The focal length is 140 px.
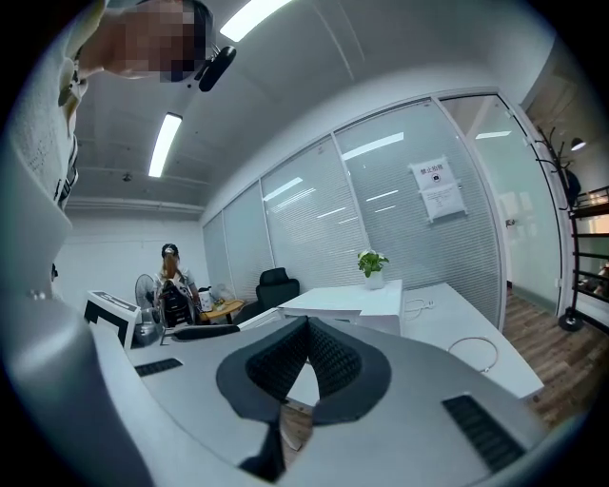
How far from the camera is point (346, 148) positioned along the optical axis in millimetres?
1255

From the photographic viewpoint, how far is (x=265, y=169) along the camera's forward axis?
1828 millimetres

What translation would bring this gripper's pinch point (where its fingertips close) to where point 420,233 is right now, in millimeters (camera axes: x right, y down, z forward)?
(897, -160, 874)

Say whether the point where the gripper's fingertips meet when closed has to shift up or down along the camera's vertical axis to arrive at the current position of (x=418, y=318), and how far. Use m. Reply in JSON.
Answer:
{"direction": "down", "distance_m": 0.318}

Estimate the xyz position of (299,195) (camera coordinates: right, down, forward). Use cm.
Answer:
(-10.6, -57.6, 155.7)

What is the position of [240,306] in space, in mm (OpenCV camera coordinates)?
(-964, 847, 1832)

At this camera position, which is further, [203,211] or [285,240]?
[203,211]

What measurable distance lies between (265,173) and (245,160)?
69.7cm

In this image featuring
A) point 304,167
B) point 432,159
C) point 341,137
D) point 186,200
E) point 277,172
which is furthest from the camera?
point 186,200

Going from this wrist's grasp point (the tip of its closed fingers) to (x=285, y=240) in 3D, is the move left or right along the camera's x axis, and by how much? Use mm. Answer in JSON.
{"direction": "left", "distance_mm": 260}

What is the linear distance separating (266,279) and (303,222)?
30.08 inches

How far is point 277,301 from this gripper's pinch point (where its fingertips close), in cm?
156.4

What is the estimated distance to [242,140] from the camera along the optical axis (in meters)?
2.115

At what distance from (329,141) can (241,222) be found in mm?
1698

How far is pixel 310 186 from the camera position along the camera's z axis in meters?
1.480

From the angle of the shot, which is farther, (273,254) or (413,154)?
(273,254)

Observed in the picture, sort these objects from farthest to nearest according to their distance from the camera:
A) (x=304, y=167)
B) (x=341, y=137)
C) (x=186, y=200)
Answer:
(x=186, y=200) → (x=304, y=167) → (x=341, y=137)

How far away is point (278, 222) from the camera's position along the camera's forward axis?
172.6 centimetres

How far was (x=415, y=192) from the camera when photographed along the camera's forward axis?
0.979 m

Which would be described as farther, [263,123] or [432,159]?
[263,123]

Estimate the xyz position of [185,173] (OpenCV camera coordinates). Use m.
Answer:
(-2.888, -1.714, 2.533)

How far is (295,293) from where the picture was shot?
1489mm

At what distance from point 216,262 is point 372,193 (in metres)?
2.993

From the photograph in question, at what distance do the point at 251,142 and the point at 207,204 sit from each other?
5.829 ft

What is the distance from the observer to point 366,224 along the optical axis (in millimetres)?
1204

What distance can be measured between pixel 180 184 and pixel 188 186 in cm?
22.9

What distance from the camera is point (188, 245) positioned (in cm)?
276.2
